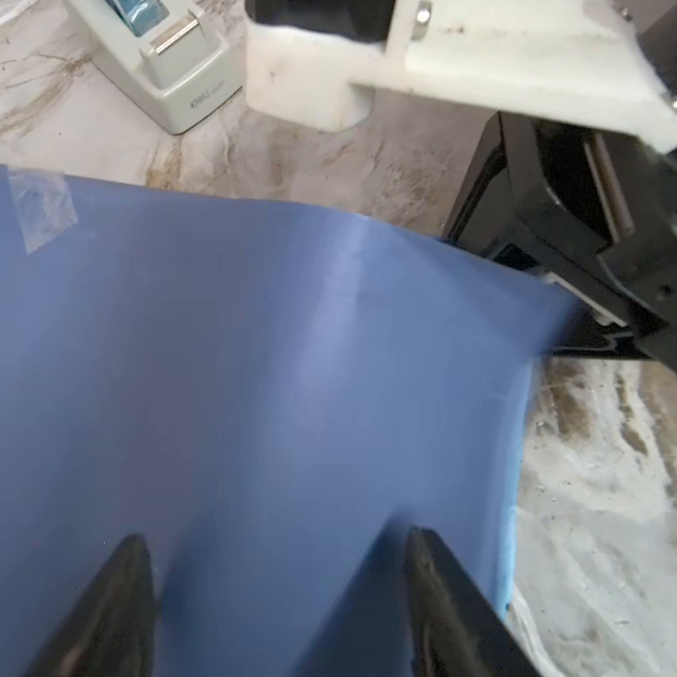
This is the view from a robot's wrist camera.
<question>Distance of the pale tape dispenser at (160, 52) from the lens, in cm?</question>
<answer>Estimated at 25.1 centimetres.</answer>
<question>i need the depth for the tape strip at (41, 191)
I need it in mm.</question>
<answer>The tape strip at (41, 191) sits about 173 millimetres away.</answer>
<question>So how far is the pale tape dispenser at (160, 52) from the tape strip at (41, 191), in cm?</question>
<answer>Looks like 10.9 centimetres.</answer>
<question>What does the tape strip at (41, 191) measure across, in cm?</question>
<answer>Probably around 1.9 centimetres.</answer>
